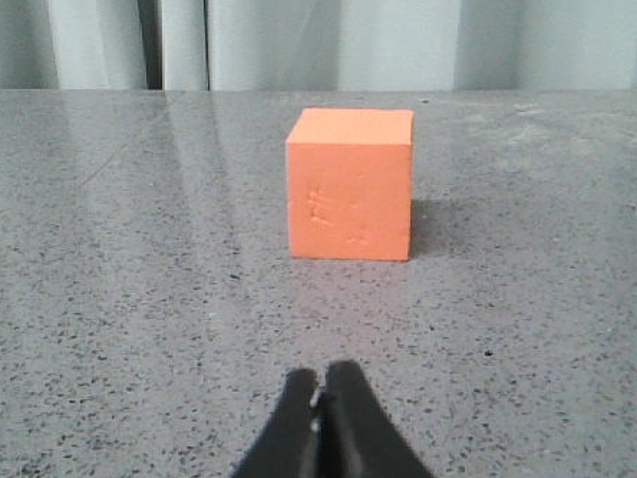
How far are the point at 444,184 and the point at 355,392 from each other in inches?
13.89

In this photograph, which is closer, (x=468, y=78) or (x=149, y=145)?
(x=149, y=145)

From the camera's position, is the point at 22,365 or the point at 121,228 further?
the point at 121,228

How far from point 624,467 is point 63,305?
23.6cm

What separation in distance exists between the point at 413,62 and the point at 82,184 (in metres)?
0.333

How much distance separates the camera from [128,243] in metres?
0.376

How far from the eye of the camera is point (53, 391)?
265mm

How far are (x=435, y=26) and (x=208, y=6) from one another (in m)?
0.207

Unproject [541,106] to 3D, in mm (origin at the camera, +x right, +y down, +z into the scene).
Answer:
(189, -112, 597)

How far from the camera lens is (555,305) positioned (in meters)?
0.309

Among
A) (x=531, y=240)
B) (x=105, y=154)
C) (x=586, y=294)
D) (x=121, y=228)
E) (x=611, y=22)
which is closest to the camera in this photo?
(x=586, y=294)

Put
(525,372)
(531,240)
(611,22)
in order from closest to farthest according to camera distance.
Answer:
(525,372), (531,240), (611,22)

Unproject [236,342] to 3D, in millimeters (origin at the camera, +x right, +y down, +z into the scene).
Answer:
(-34, 42, 291)

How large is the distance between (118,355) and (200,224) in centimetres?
12.4

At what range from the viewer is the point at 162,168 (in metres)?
0.479

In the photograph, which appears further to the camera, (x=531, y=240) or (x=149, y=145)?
(x=149, y=145)

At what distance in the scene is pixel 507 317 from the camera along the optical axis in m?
0.302

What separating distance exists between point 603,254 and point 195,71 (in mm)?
443

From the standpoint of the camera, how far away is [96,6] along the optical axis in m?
0.648

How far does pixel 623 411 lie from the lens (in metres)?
0.247

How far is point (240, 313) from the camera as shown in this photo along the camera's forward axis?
31.0cm

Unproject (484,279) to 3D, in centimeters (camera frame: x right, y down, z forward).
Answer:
(7.8, 1.9, 33.2)

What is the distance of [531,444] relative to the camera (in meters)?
0.233
